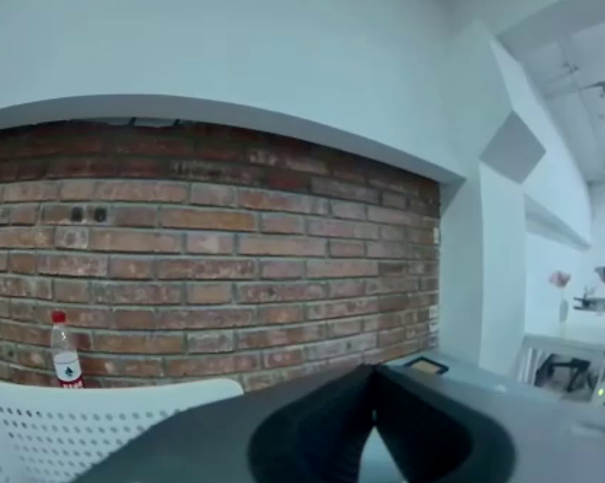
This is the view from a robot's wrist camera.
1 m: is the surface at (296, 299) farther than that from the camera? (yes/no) no
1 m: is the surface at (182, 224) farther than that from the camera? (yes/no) no
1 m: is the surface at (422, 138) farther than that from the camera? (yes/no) no
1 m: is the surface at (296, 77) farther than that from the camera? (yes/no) no
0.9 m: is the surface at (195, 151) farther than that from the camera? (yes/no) no
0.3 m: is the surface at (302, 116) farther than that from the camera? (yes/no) yes
